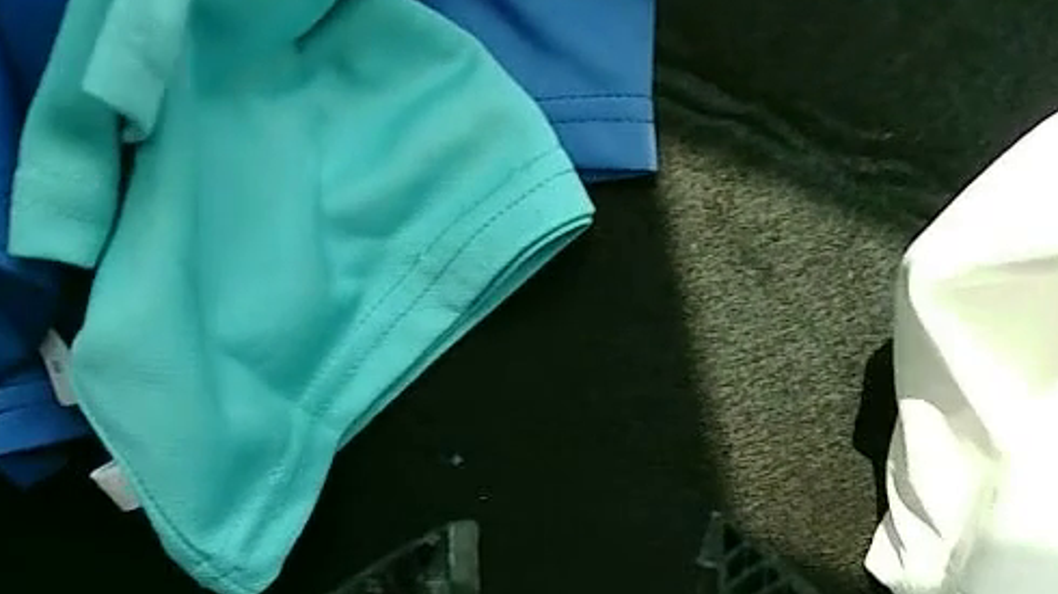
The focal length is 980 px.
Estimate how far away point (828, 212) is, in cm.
25.5
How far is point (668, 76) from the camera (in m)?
0.250
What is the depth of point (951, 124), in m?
0.250
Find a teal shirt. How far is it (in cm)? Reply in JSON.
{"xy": [346, 184], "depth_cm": 23.4}
